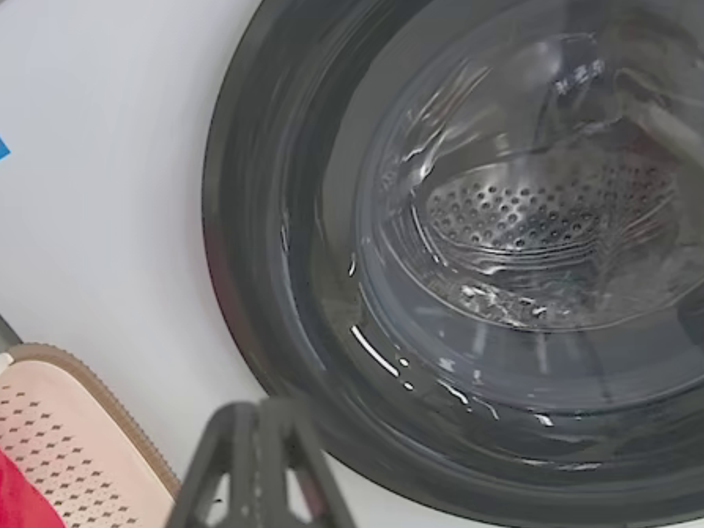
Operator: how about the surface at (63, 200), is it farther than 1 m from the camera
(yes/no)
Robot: No.
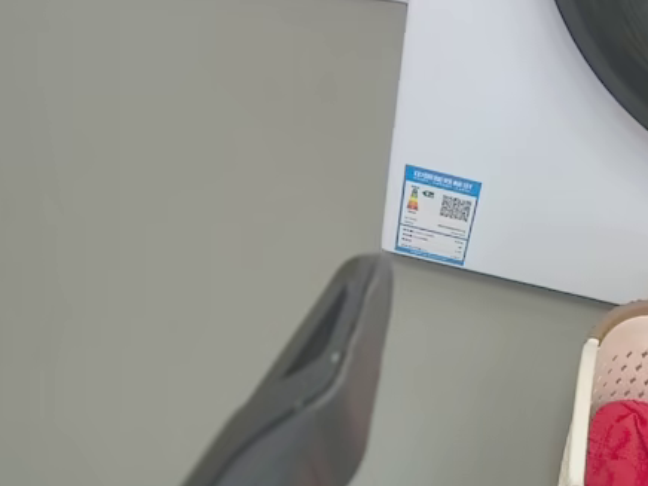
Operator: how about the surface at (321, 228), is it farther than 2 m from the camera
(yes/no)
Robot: No.
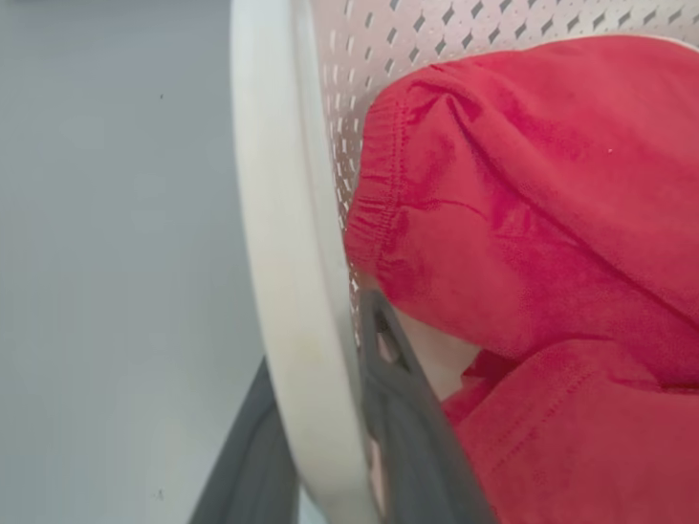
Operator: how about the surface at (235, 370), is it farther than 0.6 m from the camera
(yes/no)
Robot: No.
